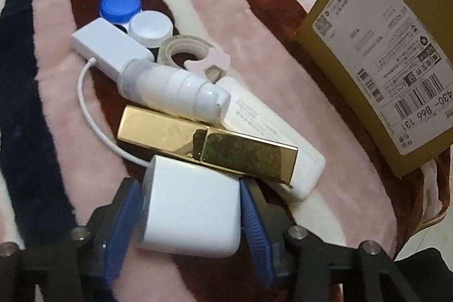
Going straight to the white adapter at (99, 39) from the white charger block at (191, 214), does the wrist move toward the image's right or left side?

Left

If the arm carries something sideways from the white adapter to the white charger block at (191, 214), which direction does it move across the picture, left or right?

Right

Making a collage where they overlap and the real depth order is kept, which of the white adapter or the white charger block at (191, 214) goes behind?

The white adapter

Judging sizes from this photo as if everything were the same distance away, would you underestimate or overestimate the size of the white adapter relative to the white charger block at (191, 214)?

Underestimate

After rotating the image 180 degrees, would the white adapter be shown lower than the white charger block at (191, 214)?

Yes

